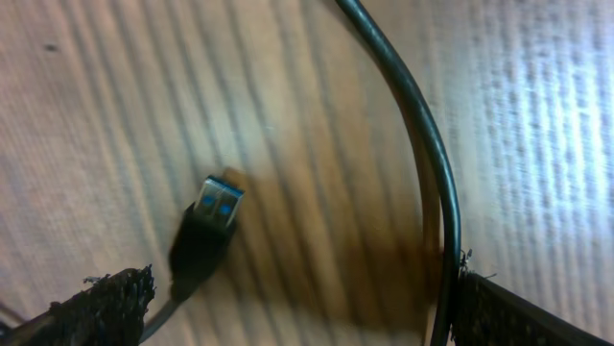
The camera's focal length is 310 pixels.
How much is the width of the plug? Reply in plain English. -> The plug is roughly 18 mm across.
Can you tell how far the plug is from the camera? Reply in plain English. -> The range from the camera to the plug is 106 mm.
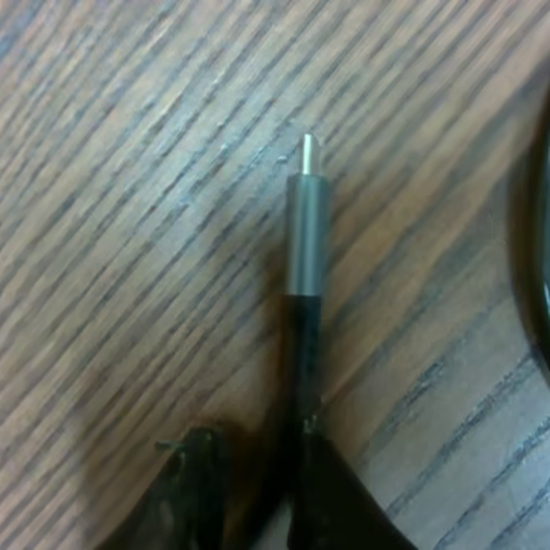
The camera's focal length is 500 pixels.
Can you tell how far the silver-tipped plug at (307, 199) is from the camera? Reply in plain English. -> The range from the camera to the silver-tipped plug at (307, 199) is 93 mm.
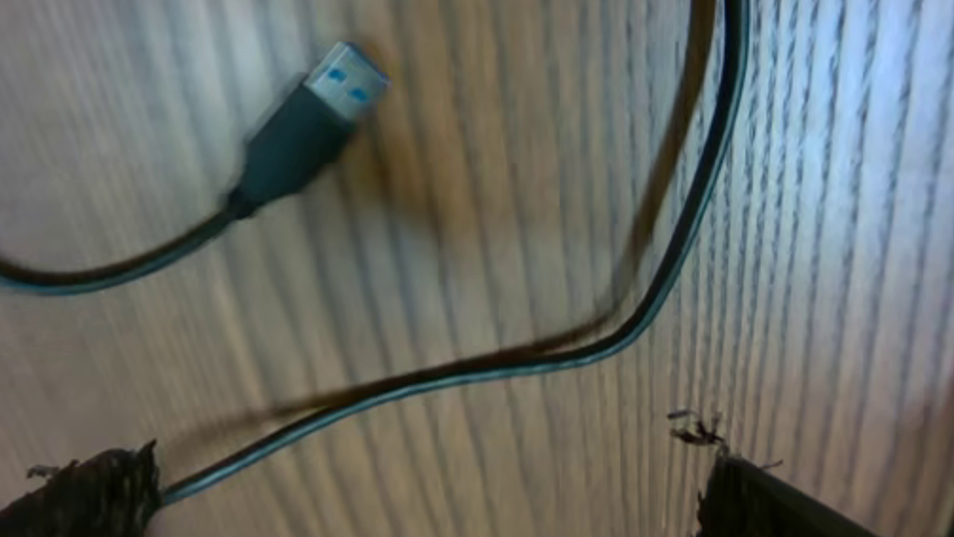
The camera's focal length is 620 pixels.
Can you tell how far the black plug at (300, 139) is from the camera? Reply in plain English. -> The range from the camera to the black plug at (300, 139) is 133 mm.
